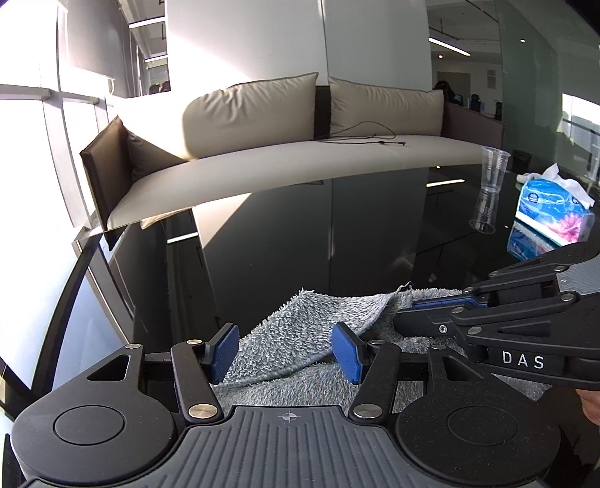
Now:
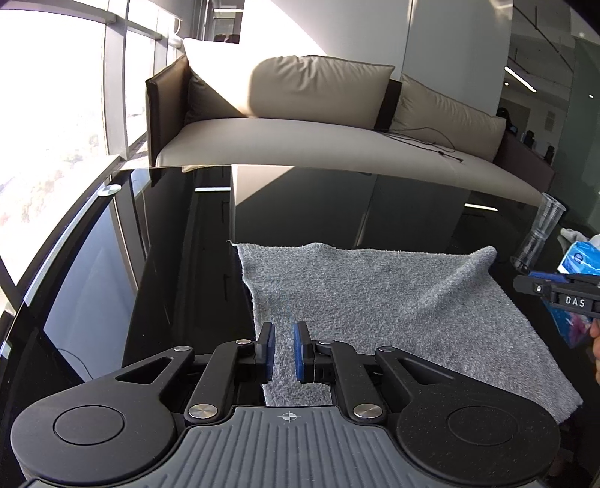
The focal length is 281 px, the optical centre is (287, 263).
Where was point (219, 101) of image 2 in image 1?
[158, 152]
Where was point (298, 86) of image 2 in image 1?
[228, 118]
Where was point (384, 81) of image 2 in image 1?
[311, 89]
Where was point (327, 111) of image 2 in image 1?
[262, 134]
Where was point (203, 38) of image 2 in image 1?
[140, 90]
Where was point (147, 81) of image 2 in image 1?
[81, 152]
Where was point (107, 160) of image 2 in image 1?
[74, 232]
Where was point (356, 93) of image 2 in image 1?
[287, 108]
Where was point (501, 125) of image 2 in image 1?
[438, 97]
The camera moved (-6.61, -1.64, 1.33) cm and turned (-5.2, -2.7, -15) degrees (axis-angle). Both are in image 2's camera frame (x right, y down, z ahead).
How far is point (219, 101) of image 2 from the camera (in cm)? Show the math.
In image 1: (158, 152)
Lens distortion: too large to triangulate
Depth ≈ 101.2 cm
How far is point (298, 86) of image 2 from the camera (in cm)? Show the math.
In image 1: (228, 118)
Lens distortion: too large to triangulate
Depth ≈ 102.0 cm
